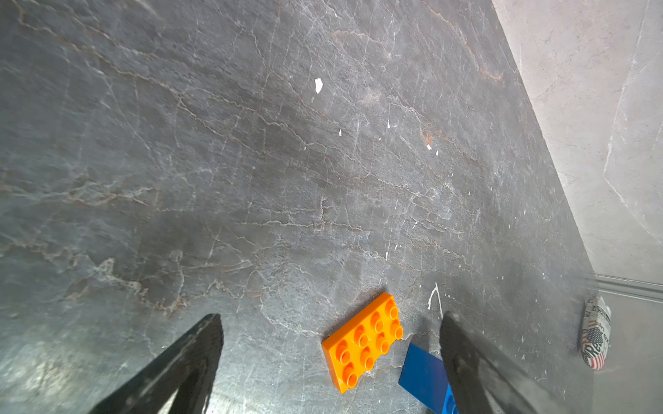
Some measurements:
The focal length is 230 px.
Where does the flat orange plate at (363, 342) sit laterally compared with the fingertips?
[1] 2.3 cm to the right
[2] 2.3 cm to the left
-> 1
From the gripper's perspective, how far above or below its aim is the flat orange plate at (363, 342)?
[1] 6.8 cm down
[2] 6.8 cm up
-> 1
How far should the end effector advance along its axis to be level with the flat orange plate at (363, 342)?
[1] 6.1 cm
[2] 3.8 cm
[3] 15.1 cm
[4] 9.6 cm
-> 2
